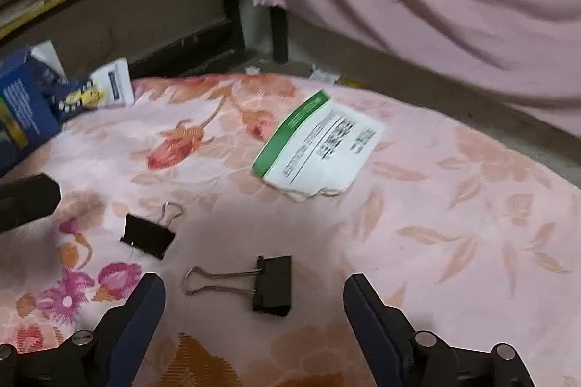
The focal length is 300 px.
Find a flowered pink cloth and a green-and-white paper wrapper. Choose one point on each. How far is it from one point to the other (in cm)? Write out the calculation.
Flowered pink cloth: pixel (474, 215), depth ≈ 13.1 cm
Green-and-white paper wrapper: pixel (319, 146), depth ≈ 15.7 cm
Difference across the image ≈ 9.3 cm
Depth difference = 15.7 - 13.1 = 2.6 cm
Straight-line distance = sqrt(difference across the image^2 + depth difference^2) = sqrt(9.3^2 + 2.6^2) = 9.7 cm
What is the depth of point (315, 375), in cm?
10.0
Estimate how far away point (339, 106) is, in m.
0.176
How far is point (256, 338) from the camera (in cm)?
11.1
